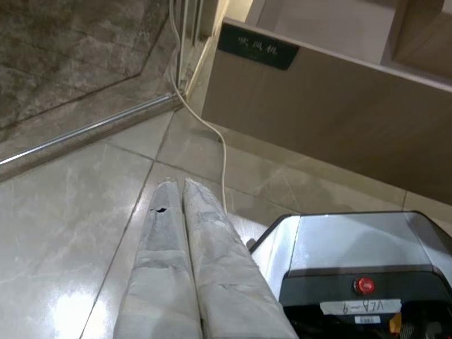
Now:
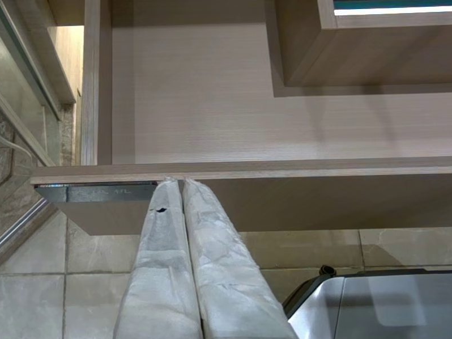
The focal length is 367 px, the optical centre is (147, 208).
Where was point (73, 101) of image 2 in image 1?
[209, 34]
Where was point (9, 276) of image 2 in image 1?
[112, 146]
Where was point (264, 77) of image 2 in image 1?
[376, 49]
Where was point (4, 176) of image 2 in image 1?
[135, 72]
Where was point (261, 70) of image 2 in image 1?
[376, 43]
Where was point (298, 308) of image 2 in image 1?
[340, 214]
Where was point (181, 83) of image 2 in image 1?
[311, 32]
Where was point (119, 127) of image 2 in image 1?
hidden
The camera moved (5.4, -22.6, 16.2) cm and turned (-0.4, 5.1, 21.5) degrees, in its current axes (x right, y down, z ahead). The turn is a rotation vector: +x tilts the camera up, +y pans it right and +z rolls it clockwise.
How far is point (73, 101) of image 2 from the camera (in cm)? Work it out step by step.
Same point in image 1: (209, 34)
Lens distortion: small
Corrected for the turn = (209, 34) rotated by (0.4, -5.1, -21.5) degrees = (108, 27)
Parallax in y = 27 - 101 = -74 px
Pixels from centre = 27 - 208 = -181 px
Depth = (focal length · move down - pixels from centre · move ahead) / parallax = (367 · (-22.6) - (-181) · 16.2) / (-74) = (-8294.2 - (-2932.2)) / (-74) = -5362 / (-74) = 72.5 cm
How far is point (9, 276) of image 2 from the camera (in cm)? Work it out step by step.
Same point in image 1: (112, 146)
Lens distortion: small
Corrected for the turn = (112, 146) rotated by (0.4, -5.1, -21.5) degrees = (58, 166)
Parallax in y = 166 - 276 = -110 px
Pixels from centre = 166 - 208 = -42 px
Depth = (focal length · move down - pixels from centre · move ahead) / parallax = (367 · (-22.6) - (-42) · 16.2) / (-110) = (-8294.2 - (-680.4)) / (-110) = -7613.8 / (-110) = 69.2 cm
